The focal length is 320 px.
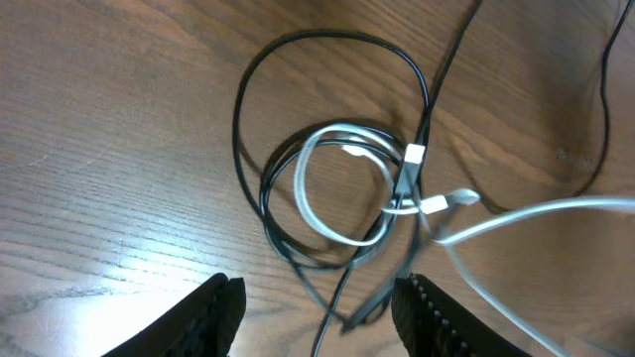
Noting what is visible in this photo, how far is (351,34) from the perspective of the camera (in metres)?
0.262

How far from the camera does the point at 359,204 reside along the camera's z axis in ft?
0.960

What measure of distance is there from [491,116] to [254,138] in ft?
0.801

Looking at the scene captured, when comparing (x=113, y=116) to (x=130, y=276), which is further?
(x=130, y=276)

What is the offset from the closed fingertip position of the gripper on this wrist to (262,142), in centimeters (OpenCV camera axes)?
(-4.4, -6.2, 15.7)

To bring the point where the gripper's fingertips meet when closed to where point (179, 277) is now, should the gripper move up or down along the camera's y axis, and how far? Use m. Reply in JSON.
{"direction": "down", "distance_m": 0.042}

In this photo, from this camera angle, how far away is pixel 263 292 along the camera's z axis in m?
0.273

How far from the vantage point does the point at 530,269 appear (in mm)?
393

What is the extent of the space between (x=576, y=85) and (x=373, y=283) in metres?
0.327

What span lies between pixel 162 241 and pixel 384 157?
0.195 meters

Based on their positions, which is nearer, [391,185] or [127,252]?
[127,252]

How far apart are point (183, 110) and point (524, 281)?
0.423 m

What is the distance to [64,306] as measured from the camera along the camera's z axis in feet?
0.730

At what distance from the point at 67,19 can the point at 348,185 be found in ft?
0.745

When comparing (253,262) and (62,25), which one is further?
(253,262)

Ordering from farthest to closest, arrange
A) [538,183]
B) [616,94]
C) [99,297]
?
[616,94] > [538,183] > [99,297]

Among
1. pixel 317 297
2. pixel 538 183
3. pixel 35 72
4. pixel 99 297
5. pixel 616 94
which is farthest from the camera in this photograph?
pixel 616 94

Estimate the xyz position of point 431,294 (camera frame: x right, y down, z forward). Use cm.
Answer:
(2.7, 2.8, 7.9)

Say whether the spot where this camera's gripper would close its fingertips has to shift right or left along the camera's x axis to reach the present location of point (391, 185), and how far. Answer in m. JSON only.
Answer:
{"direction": "right", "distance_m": 0.068}

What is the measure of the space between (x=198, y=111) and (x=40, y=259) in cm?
14.4

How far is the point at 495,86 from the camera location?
0.326 m

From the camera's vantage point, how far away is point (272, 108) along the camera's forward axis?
0.250 metres

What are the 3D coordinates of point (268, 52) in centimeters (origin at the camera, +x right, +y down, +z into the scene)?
(-3.9, -9.6, 24.2)

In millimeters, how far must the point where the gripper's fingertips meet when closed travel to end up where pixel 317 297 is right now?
211

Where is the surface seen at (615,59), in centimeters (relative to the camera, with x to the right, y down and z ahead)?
(35.6, -14.4, 38.5)

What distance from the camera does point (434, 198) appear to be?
1.044ft

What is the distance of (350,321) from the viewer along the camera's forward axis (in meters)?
0.311
